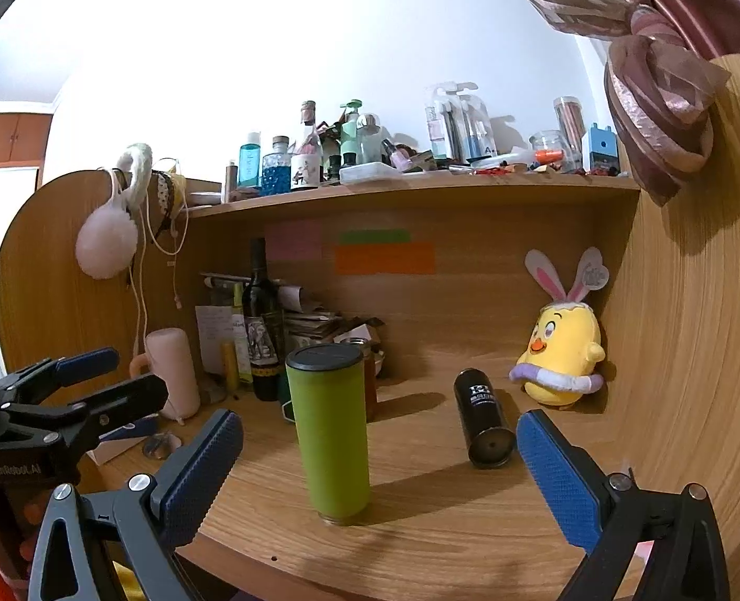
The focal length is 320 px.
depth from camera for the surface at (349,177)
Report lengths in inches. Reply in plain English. The distance from the camera to the surface at (349,177) comes out to 16.2 inches.
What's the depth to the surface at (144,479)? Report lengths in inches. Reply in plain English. The image puts the surface at (144,479) at a depth of 2.4 inches.
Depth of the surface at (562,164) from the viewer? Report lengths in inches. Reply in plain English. The surface at (562,164) is at a depth of 14.2 inches.
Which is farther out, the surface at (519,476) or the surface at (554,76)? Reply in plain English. Comparing the surface at (554,76) and the surface at (519,476), the more distant object is the surface at (554,76).
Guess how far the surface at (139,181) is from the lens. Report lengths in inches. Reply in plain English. From the lens, the surface at (139,181) is about 16.1 inches away.
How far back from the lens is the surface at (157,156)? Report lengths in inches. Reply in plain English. In camera coordinates, the surface at (157,156) has a depth of 33.2 inches.
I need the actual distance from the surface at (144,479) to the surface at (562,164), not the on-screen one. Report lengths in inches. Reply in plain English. From the surface at (144,479) to the surface at (562,164) it is 19.8 inches.
